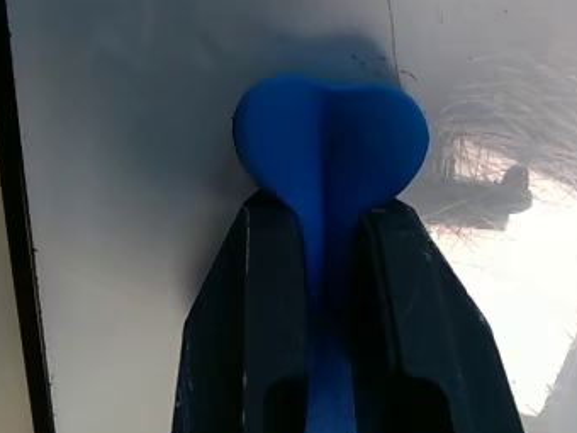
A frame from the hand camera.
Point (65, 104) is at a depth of 5.0 inches.
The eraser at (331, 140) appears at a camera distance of 4.4 inches.
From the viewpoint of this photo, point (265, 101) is 4.3 inches away.
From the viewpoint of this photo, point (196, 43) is 4.8 inches away.
